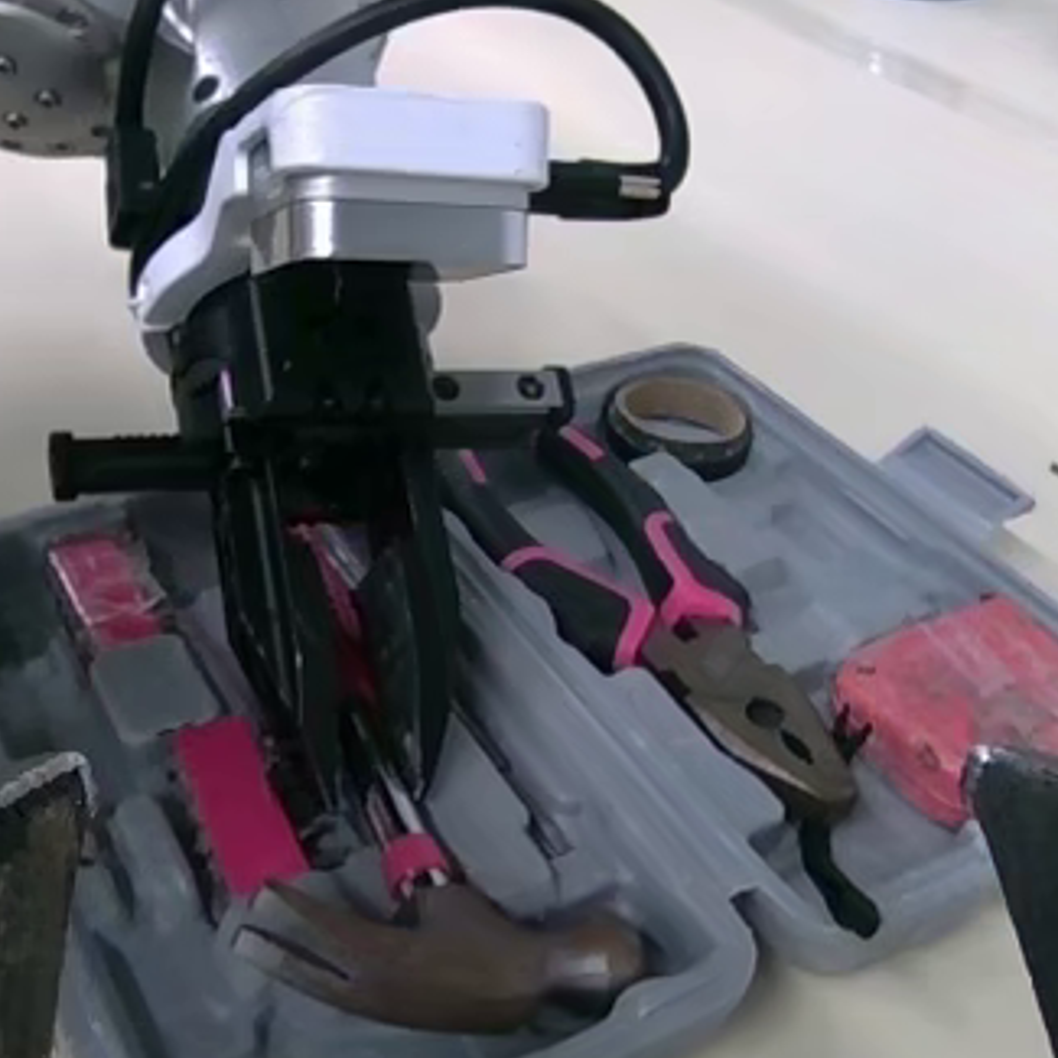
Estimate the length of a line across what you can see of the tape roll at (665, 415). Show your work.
Real size ≈ 4.1 cm
Opposite edges: (605, 399), (750, 439)
Size in the image = √((750 − 605)² + (439 − 399)²) = 150 px
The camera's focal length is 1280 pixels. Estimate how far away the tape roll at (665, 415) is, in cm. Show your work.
Distance from the camera = focal length × real size / size in the image = 1280 × 4.1 / 150 = 35.0 cm
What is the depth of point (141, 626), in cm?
29.6
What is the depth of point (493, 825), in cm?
26.3
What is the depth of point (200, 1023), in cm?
23.0
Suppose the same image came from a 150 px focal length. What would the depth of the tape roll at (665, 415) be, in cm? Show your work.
Distance from the camera = focal length × real size / size in the image = 150 × 4.1 / 150 = 4.1 cm
